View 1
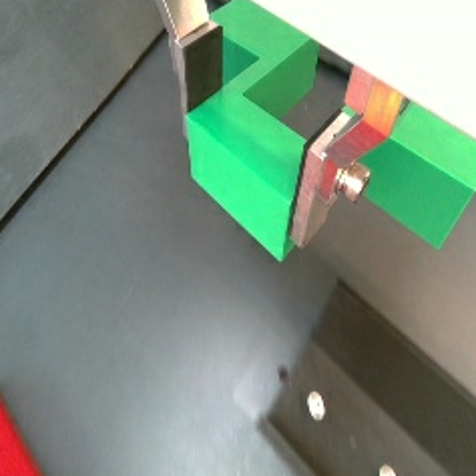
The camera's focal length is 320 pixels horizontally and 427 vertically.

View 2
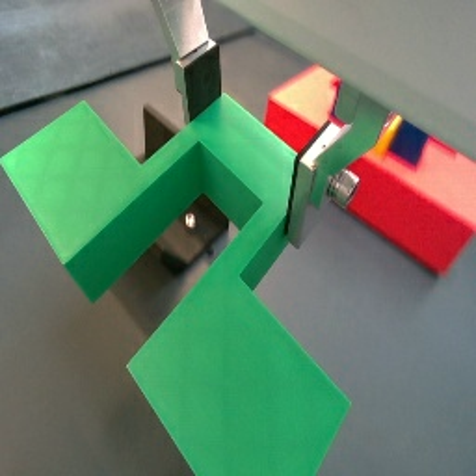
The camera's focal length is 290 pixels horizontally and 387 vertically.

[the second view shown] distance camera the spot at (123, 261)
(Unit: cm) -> About 15.0 cm from the camera.
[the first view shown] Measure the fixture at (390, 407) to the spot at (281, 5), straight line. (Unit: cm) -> About 19.5 cm.
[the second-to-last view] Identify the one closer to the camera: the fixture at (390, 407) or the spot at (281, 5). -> The spot at (281, 5) is the nearer one.
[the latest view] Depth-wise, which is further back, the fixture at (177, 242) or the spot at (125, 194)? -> It would be the fixture at (177, 242).
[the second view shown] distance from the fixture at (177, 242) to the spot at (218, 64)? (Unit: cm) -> The distance is about 13.2 cm.
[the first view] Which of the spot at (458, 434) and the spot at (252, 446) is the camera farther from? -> The farther one is the spot at (252, 446).
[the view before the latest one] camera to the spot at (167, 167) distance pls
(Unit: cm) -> The depth is 29.6 cm.
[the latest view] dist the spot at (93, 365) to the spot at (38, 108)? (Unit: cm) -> Just about 27.9 cm.
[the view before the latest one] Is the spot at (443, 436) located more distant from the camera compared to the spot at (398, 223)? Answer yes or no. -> No.
